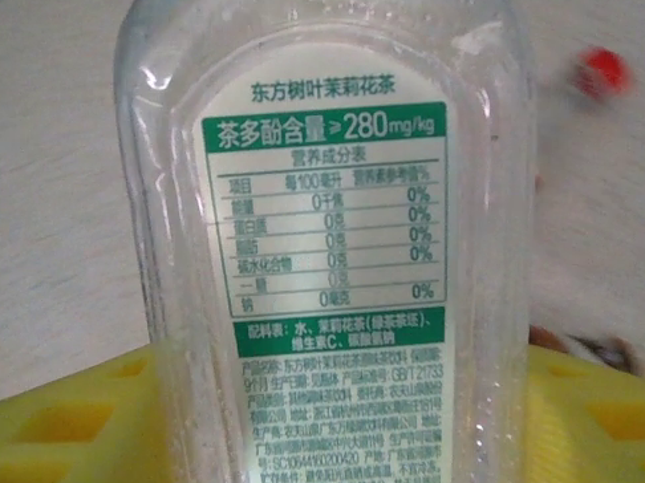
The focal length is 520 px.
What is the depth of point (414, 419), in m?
0.068
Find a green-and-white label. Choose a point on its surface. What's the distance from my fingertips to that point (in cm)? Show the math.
Where the fingertips would meet: at (348, 372), depth ≈ 9.3 cm
Green-and-white label: at (325, 179), depth ≈ 6.3 cm
Forward = object depth - fingertip depth = 6.3 - 9.3 = -3.0 cm
Right of the fingertips ≈ -0.3 cm
Down from the fingertips ≈ -3.5 cm
Total distance = √(forward² + right² + down²) = √((-3.0)² + (-0.3)² + (-3.5)²) = 4.6 cm
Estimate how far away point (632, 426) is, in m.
0.068
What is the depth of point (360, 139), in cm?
6.2
